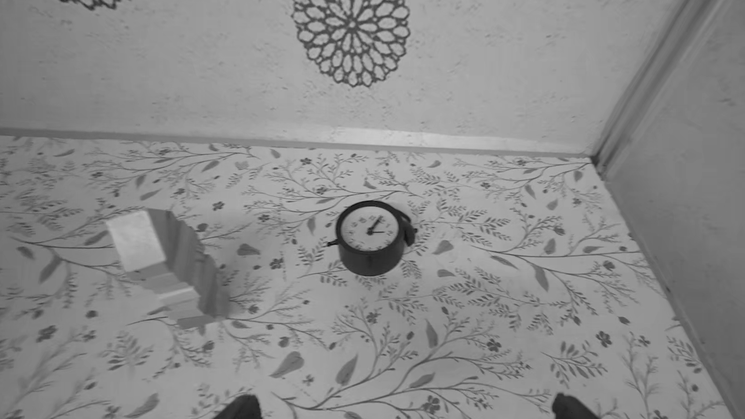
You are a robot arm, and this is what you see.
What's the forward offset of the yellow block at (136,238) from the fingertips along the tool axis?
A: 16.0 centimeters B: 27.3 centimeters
A
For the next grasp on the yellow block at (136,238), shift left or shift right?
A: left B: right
A
